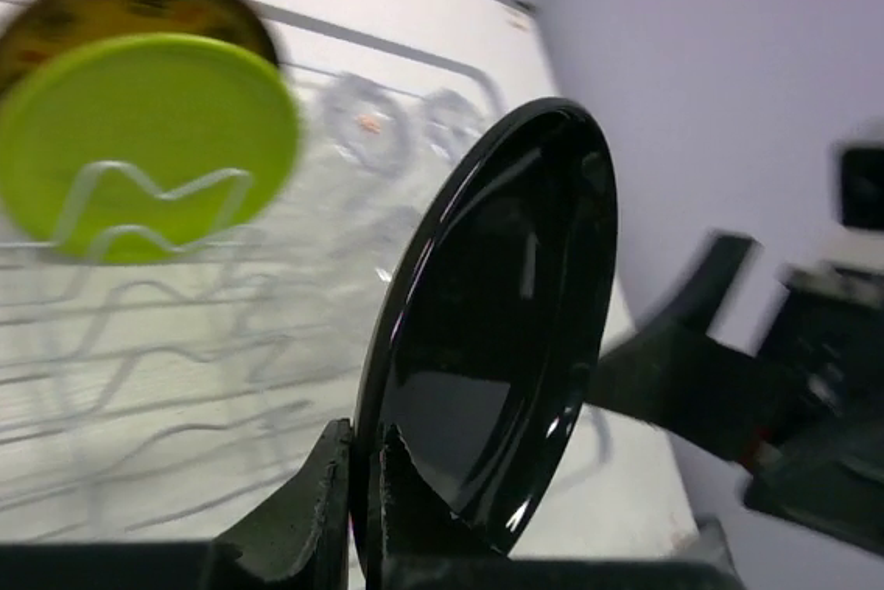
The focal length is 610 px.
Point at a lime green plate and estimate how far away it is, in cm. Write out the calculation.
Location: (190, 109)
Endpoints: (5, 205), (280, 81)
Span in the image = √((280 - 5)² + (205 - 81)²) = 302 px
Physical span ≈ 14.0 cm
Depth = focal length · physical span / span in the image = 610 · 14.0 / 302 = 28.3 cm
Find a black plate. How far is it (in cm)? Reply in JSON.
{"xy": [484, 347], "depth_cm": 20.4}
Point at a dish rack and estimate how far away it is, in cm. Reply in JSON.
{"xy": [77, 400], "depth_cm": 31.9}
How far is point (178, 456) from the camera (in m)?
0.347
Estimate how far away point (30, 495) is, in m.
0.293
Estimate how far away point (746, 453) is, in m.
0.271
